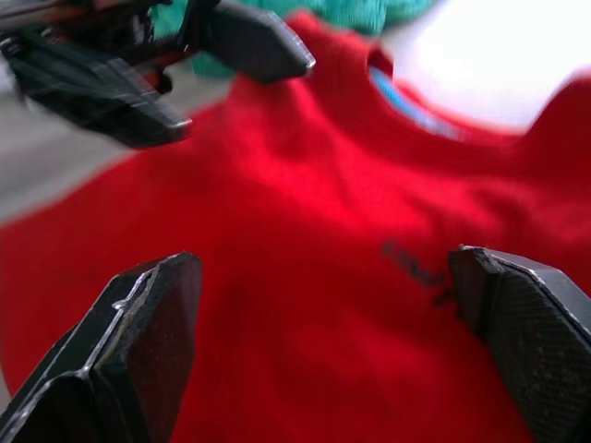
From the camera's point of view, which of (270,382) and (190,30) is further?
(190,30)

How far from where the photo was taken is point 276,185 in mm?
138

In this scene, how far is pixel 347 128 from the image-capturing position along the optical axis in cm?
15.5

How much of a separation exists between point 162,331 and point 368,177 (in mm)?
93

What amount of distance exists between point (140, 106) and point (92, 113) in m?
0.021

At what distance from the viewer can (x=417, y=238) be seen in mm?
111

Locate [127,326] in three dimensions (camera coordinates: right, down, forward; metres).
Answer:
(-0.029, 0.018, 0.061)

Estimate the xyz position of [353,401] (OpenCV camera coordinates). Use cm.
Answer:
(1.4, 4.5, 8.7)

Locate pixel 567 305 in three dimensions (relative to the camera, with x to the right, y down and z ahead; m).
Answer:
(0.048, 0.015, 0.062)

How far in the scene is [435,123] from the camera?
0.147m

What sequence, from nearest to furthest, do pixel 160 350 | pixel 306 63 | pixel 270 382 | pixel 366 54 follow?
pixel 160 350, pixel 270 382, pixel 306 63, pixel 366 54

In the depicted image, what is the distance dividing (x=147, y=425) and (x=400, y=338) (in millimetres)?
64

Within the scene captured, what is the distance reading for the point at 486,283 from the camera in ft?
0.259

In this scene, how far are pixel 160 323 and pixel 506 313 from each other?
0.071 m

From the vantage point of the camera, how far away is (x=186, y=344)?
82 mm

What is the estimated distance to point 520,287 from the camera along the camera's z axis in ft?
0.234

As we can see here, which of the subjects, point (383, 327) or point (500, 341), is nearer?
point (500, 341)

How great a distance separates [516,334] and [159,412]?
2.80 inches

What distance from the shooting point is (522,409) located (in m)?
0.069

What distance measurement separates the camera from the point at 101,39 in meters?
0.142

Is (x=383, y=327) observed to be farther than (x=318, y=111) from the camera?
No

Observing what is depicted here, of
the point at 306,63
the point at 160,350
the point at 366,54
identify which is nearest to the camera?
the point at 160,350
